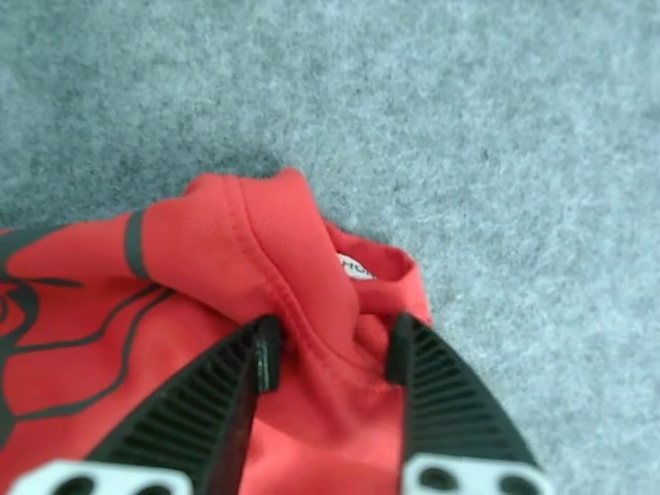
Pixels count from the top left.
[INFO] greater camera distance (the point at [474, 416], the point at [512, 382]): point at [512, 382]
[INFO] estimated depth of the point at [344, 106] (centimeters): 14.3
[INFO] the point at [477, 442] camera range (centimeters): 8.2
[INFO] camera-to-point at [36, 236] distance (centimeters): 13.0
